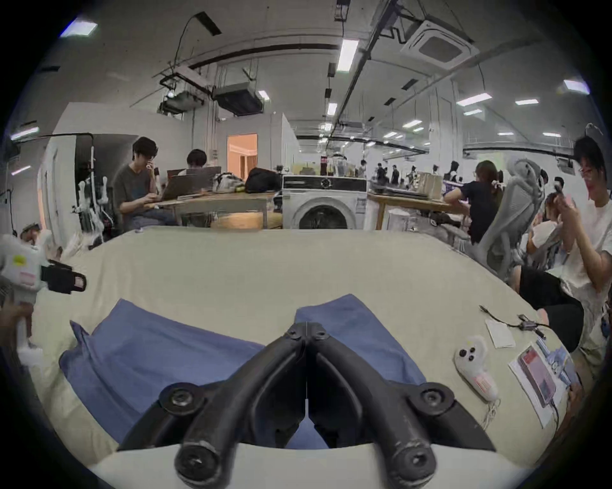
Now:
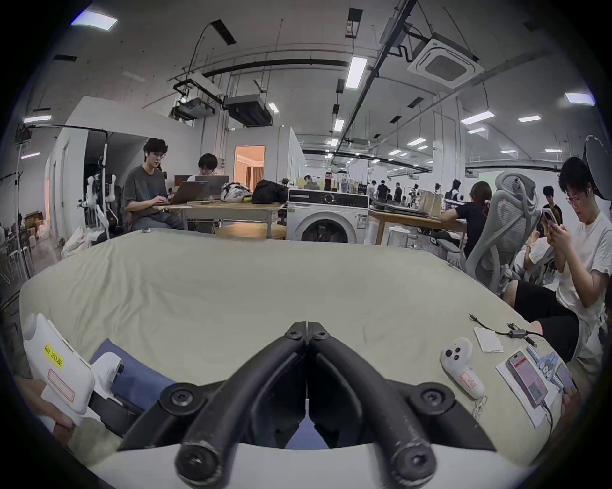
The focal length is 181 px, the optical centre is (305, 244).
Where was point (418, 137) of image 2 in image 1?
[413, 118]
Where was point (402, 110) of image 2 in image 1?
[396, 92]
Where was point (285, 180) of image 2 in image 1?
[279, 167]
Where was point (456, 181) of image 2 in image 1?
[454, 163]
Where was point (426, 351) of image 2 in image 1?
[438, 349]
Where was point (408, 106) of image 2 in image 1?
[402, 88]
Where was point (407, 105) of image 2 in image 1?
[401, 87]
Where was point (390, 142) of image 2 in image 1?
[385, 124]
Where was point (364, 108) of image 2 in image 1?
[357, 91]
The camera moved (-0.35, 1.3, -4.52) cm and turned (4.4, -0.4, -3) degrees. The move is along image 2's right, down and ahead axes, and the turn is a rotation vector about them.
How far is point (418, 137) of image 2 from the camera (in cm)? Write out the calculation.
Same point in image 1: (413, 118)
Lens distortion: too large to triangulate
Depth by eye ≈ 560.7 cm
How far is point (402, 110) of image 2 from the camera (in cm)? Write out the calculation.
Same point in image 1: (396, 92)
Lens distortion: too large to triangulate
Depth by eye ≈ 566.3 cm
